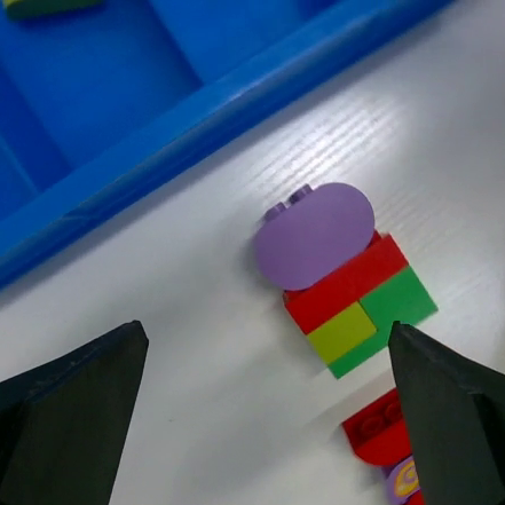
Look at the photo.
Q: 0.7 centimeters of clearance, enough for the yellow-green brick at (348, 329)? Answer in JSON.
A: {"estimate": false}
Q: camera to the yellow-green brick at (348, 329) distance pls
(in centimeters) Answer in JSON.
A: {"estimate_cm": 23}
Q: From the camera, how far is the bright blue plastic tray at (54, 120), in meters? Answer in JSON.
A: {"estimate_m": 0.23}
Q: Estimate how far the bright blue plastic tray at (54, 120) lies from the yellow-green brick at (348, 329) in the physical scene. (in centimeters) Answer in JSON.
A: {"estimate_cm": 19}
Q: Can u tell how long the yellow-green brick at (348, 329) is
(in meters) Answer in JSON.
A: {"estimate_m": 0.03}
